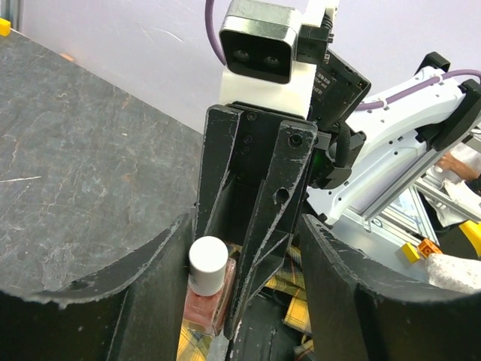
Prompt: Determine the physical width of the white cap. [cm] Tell me briefly.
Response: Something like 1.4 centimetres.

